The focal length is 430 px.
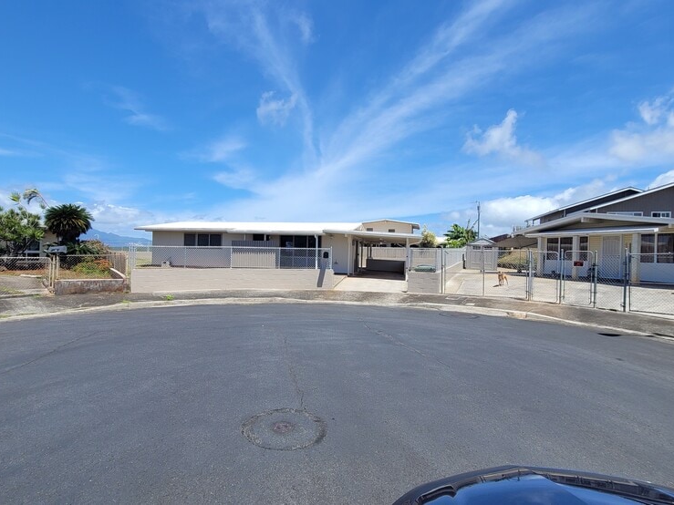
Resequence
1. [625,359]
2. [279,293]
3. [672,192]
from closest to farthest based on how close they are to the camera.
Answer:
[625,359] < [279,293] < [672,192]

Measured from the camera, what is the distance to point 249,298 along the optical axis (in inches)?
662

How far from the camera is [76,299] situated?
48.8ft

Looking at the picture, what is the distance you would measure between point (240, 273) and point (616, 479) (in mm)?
17761

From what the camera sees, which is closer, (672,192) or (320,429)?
(320,429)

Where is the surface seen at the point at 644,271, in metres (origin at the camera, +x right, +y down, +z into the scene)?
(14.40, 0.89, 20.61)

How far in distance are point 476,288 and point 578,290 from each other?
4.09 meters

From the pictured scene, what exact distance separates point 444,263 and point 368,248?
1740cm

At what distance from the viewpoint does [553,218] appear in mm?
35040

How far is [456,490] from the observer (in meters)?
2.12

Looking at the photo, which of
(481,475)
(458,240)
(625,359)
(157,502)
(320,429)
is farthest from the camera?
(458,240)

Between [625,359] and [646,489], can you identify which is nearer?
[646,489]

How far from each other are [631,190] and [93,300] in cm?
3410

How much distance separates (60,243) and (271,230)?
49.1 feet

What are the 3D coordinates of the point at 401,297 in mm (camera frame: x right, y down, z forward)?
(2593, 1829, 17403)

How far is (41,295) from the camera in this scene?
48.8 ft

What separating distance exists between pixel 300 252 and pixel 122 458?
56.3 ft

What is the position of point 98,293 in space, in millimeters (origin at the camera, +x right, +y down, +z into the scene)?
(-9255, 1618, 16369)

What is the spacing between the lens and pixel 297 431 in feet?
14.0

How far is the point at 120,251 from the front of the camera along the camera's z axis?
81.6ft

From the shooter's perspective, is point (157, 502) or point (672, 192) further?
point (672, 192)

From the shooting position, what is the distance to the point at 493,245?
3622 centimetres

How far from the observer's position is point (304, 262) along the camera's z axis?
19.9 metres
